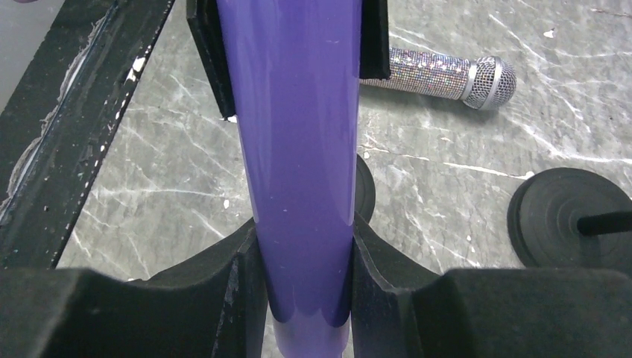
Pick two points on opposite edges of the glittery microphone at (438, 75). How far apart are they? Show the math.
Physical span ≈ 3.9 cm
Edge pixels: (437, 96), (441, 54)
Span in pixels = sqrt((441 - 437)^2 + (96 - 54)^2) = 42 px
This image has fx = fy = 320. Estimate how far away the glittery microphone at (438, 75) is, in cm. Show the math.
Distance = focal length * physical span / span in pixels = 320 * 3.9 / 42 = 29.7 cm
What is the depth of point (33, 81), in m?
0.34
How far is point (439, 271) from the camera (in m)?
0.29
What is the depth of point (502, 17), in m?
0.37
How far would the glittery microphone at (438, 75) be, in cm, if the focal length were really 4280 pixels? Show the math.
Distance = focal length * physical span / span in pixels = 4280 * 3.9 / 42 = 397.4 cm
